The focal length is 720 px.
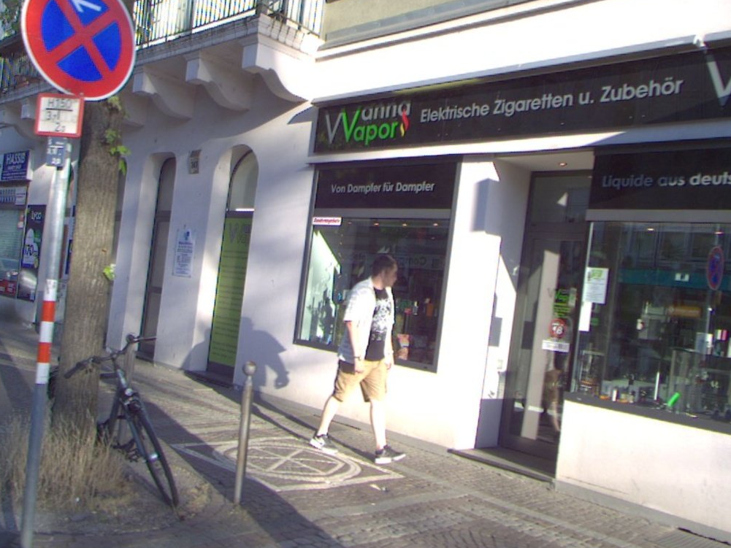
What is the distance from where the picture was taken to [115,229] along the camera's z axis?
15.5 ft

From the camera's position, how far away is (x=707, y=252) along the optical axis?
1218cm

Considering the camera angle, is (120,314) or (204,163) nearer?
(204,163)

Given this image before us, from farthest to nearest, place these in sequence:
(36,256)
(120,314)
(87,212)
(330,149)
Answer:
1. (36,256)
2. (120,314)
3. (330,149)
4. (87,212)

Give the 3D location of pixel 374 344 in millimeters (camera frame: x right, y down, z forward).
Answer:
(80, 637, 6736)

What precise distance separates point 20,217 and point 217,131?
23.7 feet

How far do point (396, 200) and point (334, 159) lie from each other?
117 cm

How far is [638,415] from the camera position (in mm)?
6117

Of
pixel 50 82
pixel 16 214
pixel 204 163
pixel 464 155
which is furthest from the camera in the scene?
pixel 16 214

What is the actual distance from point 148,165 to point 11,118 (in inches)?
174

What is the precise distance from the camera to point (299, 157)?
9.37 meters

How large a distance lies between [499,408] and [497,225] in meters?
1.88

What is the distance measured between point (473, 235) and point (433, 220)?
0.54 m

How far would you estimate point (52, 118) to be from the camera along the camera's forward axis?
1376 cm

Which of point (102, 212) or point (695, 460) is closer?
point (102, 212)

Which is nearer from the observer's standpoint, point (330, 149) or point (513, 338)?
point (513, 338)

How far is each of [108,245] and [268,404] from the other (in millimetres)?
4755

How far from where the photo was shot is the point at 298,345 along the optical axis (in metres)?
9.05

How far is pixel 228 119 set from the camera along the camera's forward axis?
10.6 metres

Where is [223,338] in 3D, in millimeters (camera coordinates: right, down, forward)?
(-2107, 927, 10544)

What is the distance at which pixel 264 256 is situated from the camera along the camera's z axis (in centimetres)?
967

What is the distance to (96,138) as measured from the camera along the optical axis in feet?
14.9

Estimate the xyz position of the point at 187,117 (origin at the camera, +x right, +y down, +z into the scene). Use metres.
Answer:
(-2.77, -2.34, 11.10)
